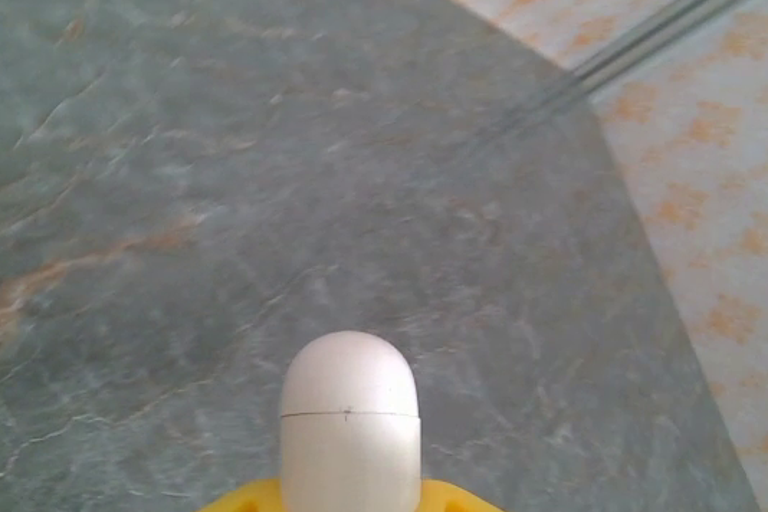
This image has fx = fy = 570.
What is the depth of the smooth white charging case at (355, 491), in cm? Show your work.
Actual size ≈ 1.9 cm
Edge pixels: (282, 491), (419, 491)
Apparent size = 419 - 282 = 137 px
Depth = focal length * actual size / apparent size = 570 * 1.9 / 137 = 7.9 cm
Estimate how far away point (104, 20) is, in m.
0.224
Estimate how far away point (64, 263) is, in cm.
17.9
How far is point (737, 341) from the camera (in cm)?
62.6
